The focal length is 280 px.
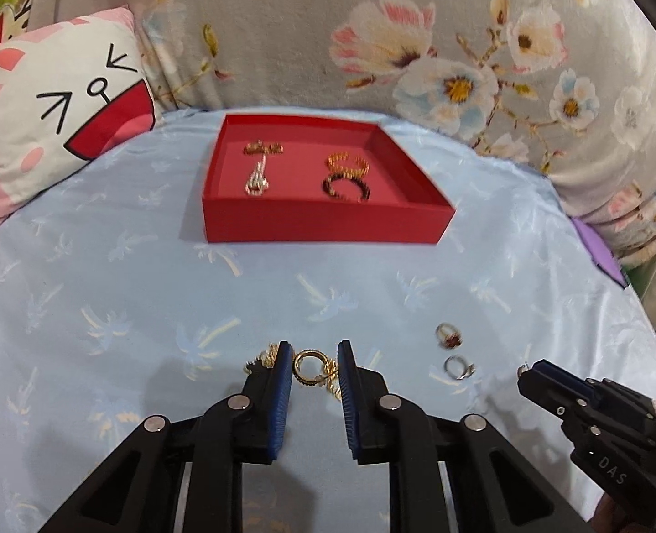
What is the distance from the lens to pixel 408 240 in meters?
0.28

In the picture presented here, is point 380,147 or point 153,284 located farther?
point 380,147

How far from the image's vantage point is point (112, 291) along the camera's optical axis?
172 millimetres

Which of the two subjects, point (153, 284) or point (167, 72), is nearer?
point (153, 284)

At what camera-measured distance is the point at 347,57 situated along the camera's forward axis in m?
0.41

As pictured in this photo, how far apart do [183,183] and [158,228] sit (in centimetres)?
9.1

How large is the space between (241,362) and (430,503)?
14.6 centimetres

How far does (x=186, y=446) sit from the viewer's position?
0.06 meters

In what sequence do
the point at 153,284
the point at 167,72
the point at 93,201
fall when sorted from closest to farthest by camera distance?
the point at 153,284 < the point at 93,201 < the point at 167,72

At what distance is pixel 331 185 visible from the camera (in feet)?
1.11

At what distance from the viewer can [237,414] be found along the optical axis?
6.7 centimetres

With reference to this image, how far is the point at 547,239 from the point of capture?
0.40 metres

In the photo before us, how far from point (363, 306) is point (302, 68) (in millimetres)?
456

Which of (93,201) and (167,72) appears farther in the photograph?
(167,72)

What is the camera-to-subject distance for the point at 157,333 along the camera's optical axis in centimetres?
16.0

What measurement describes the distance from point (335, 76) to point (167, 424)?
557mm

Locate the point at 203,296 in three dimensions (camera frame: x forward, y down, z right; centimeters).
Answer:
(19.2, 2.2, -9.2)

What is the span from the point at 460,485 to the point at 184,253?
0.789ft

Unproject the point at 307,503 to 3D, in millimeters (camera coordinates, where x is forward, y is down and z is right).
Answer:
(109, 125, -9)

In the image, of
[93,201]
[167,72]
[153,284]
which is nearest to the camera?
[153,284]

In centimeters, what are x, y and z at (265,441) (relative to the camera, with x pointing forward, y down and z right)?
(6.2, 4.6, -1.6)

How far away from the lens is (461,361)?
0.637ft

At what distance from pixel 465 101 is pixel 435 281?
45.3 centimetres
